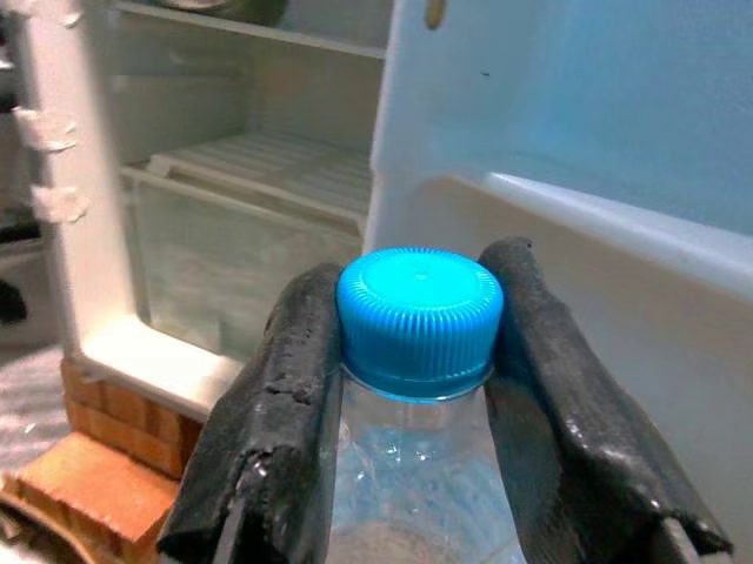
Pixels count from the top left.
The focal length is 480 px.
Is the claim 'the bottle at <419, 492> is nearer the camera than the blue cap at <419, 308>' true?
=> no
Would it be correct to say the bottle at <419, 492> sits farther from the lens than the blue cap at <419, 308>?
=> yes
